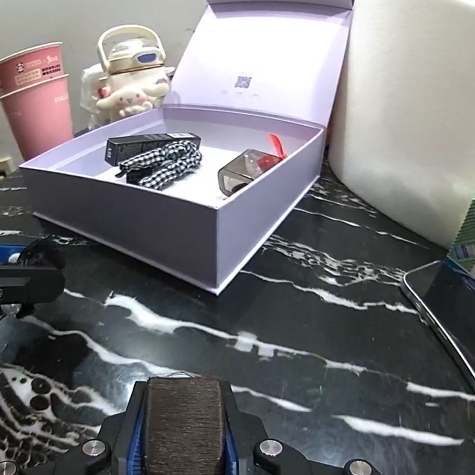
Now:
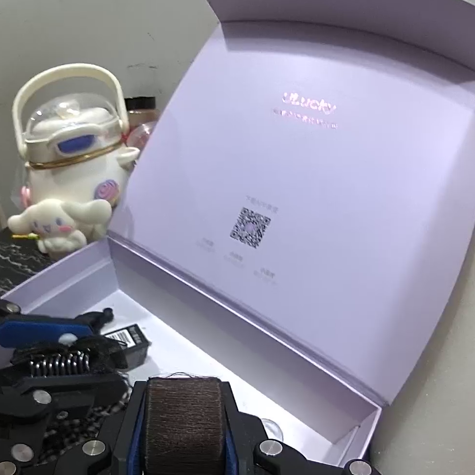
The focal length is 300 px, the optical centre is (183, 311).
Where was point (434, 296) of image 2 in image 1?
[329, 85]
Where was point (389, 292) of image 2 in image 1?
[309, 88]
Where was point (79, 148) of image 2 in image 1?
[148, 61]
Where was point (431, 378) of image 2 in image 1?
[346, 120]
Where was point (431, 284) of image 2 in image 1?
[327, 82]
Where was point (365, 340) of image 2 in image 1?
[305, 106]
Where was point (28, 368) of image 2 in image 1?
moved
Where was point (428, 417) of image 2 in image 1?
[352, 134]
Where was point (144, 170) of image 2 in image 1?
[181, 73]
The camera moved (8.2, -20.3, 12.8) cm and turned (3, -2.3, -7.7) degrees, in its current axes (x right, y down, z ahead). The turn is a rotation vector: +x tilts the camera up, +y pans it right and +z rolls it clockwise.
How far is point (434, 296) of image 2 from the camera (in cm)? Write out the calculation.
Same point in image 1: (329, 85)
Lens distortion: too large to triangulate
Depth: about 10.4 cm
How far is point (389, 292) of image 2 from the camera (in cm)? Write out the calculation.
Same point in image 1: (309, 88)
Lens distortion: too large to triangulate
Depth: about 11.7 cm
